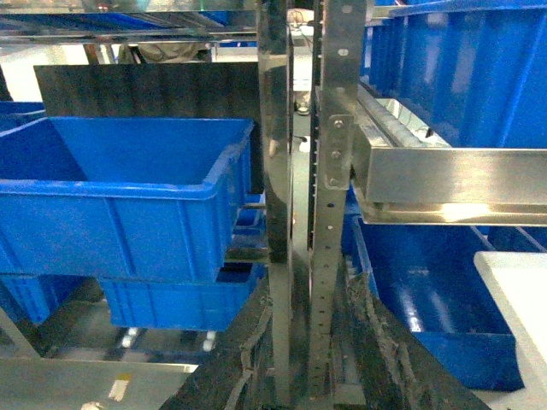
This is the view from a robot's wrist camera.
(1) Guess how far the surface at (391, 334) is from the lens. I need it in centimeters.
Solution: about 7.7 centimeters
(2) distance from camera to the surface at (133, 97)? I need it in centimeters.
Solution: about 73.9 centimeters
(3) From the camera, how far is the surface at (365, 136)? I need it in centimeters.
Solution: about 44.4 centimeters
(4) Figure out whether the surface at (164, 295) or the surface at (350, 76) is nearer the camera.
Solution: the surface at (350, 76)
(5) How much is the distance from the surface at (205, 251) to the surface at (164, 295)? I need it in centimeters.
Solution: about 45.1 centimeters
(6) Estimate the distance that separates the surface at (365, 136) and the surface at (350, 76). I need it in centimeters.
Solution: about 9.0 centimeters
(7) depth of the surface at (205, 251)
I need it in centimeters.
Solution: about 48.6 centimeters
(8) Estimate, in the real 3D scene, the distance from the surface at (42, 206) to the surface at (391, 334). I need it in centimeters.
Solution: about 52.2 centimeters
